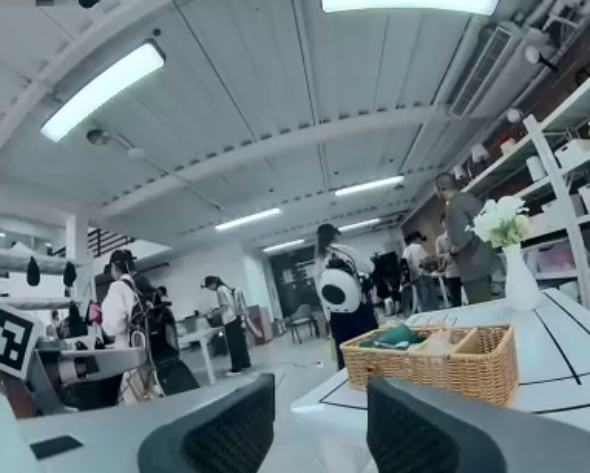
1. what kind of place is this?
indoor workshop or store-like room
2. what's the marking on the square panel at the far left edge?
black and white fiducial-style pattern
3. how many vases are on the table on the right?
There is one vase on the table.
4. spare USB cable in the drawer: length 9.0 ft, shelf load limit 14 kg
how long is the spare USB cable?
The spare USB cable is 9.0 ft long.
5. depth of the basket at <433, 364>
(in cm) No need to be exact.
26 centimeters
